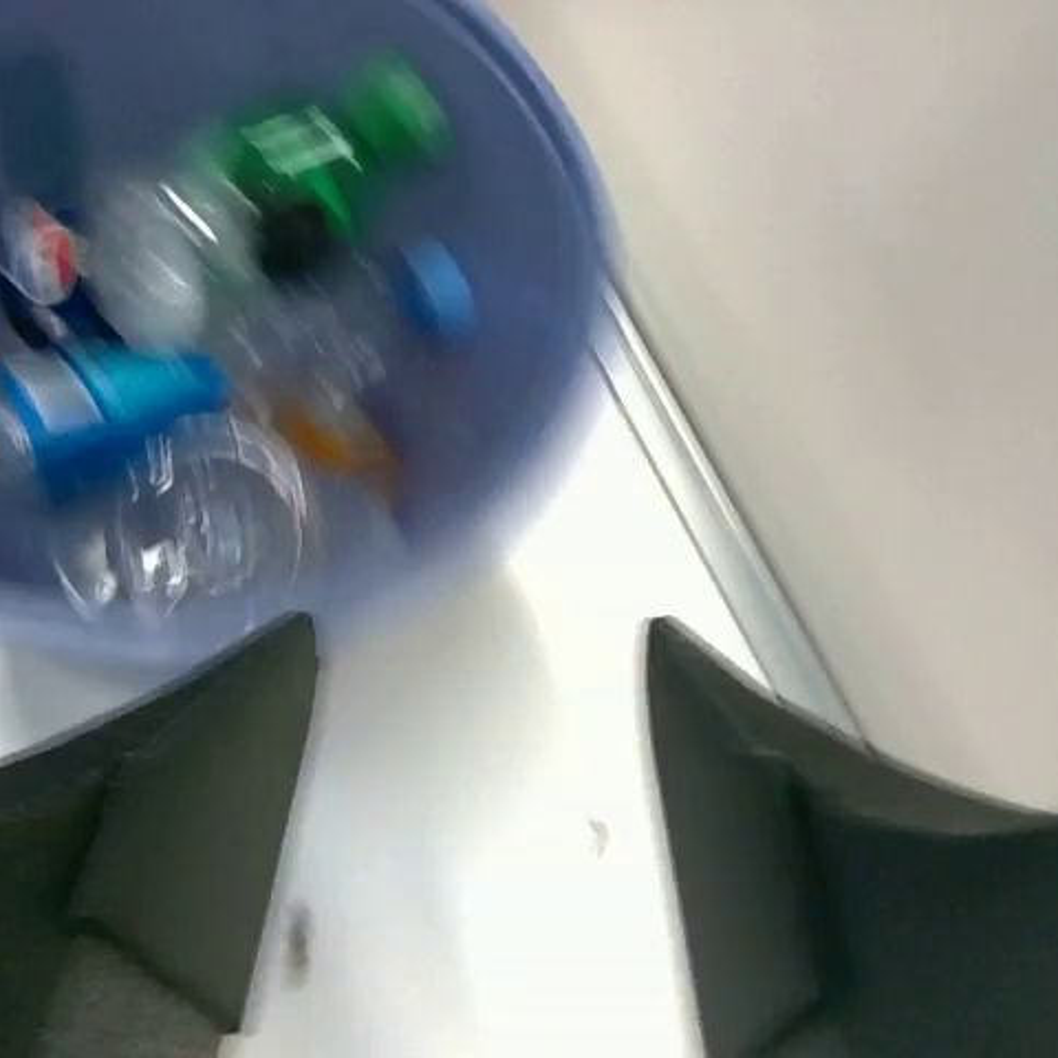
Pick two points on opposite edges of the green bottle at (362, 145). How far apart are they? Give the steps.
Actual size ≈ 7.7 cm
Edges: (251, 202), (440, 106)
Apparent size = √((440 - 251)² + (202 - 106)²) = 212 px
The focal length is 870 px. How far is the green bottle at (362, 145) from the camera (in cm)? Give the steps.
Depth = focal length · actual size / apparent size = 870 · 7.7 / 212 = 31.6 cm
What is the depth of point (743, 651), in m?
0.541
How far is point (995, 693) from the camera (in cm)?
46.3
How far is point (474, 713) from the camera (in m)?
0.477
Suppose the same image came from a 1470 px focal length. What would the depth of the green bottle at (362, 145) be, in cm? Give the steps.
Depth = focal length · actual size / apparent size = 1470 · 7.7 / 212 = 53.4 cm
